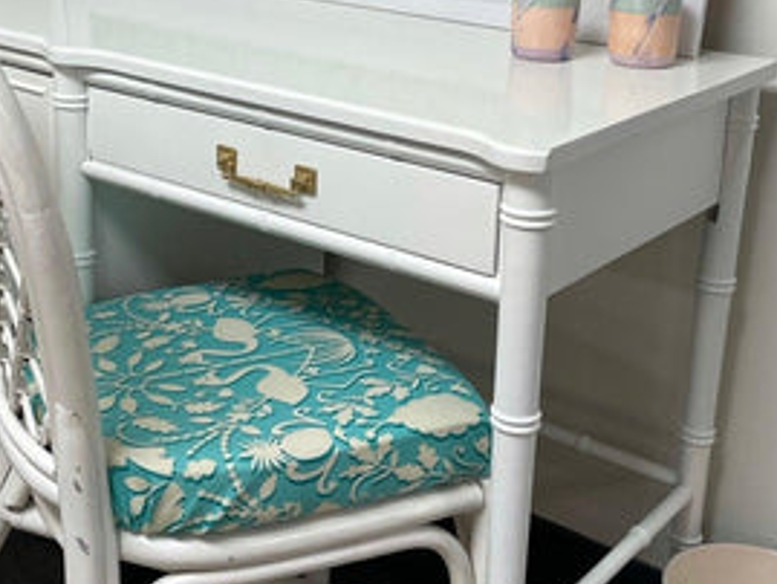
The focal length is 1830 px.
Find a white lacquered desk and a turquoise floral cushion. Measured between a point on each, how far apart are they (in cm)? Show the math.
White lacquered desk: pixel (284, 172), depth: about 191.7 cm
Turquoise floral cushion: pixel (272, 406), depth: about 186.5 cm
Gap in the image plane: about 23.9 cm
Depth gap = 191.7 - 186.5 = 5.2 cm
Distance = sqrt(gap in the image plane^2 + depth gap^2) = sqrt(23.9^2 + 5.2^2) = 24.5 cm
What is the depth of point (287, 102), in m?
1.878
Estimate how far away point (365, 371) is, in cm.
194.0
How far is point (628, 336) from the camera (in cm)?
231.0
